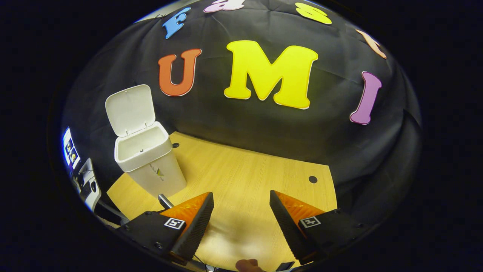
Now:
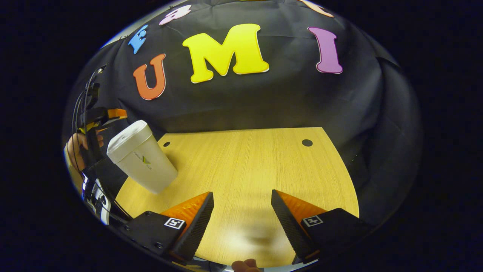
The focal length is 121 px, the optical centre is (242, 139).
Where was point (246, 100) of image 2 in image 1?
[273, 129]
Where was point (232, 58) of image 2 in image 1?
[277, 84]
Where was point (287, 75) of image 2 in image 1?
[321, 117]
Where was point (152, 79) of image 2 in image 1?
[178, 75]
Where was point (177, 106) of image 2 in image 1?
[199, 113]
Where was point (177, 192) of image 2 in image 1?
hidden
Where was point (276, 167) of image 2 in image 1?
hidden
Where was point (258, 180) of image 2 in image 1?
[264, 207]
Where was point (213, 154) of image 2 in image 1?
[224, 172]
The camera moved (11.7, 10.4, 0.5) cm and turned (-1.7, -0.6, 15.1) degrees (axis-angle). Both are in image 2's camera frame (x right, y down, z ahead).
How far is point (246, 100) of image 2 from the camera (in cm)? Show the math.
In image 1: (273, 129)
Lens distortion: too large to triangulate
Depth ≈ 57.1 cm
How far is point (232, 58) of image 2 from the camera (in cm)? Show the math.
In image 1: (277, 84)
Lens distortion: too large to triangulate
Depth ≈ 41.5 cm
